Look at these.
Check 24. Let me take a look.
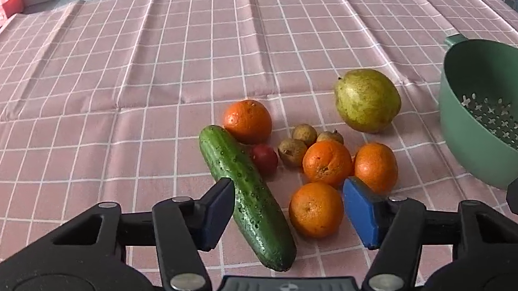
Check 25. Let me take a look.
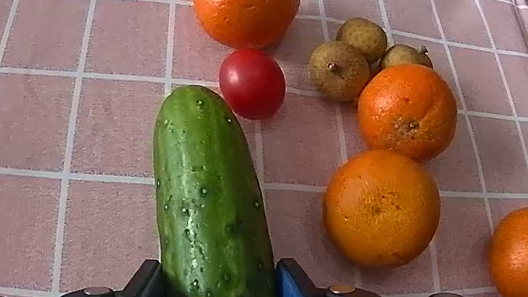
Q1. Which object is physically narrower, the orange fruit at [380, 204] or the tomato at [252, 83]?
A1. The tomato.

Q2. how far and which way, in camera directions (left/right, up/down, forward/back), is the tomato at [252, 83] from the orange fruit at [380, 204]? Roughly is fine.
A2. 2 inches left, 2 inches up, 1 inch forward.

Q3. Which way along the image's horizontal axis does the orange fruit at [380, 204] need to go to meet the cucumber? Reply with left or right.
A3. Left.

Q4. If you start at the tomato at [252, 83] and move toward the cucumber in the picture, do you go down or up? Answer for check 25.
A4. Down.

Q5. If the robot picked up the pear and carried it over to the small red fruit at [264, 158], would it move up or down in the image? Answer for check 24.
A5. Down.

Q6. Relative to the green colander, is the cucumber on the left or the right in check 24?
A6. Left.

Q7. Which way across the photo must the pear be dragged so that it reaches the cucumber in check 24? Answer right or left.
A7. Left.

